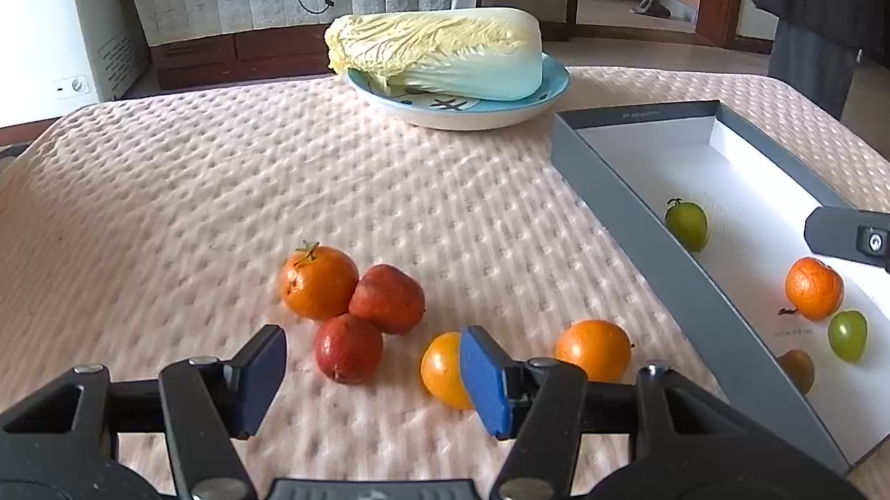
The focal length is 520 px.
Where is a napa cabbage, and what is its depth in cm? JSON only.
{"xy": [435, 62], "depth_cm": 43.0}
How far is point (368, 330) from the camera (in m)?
0.23
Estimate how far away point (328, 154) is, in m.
0.40
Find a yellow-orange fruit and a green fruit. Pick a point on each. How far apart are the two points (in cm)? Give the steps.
Yellow-orange fruit: at (440, 369), depth ~ 20.6 cm
Green fruit: at (687, 226), depth ~ 27.4 cm
Offset in the image plane ~ 17.2 cm
Depth offset = 27.4 - 20.6 = 6.8 cm
Straight-line distance = sqrt(offset in the image plane**2 + depth offset**2) = sqrt(17.2**2 + 6.8**2) = 18.5 cm
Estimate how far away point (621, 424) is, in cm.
9.3
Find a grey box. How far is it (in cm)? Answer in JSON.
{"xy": [689, 267], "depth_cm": 22.3}
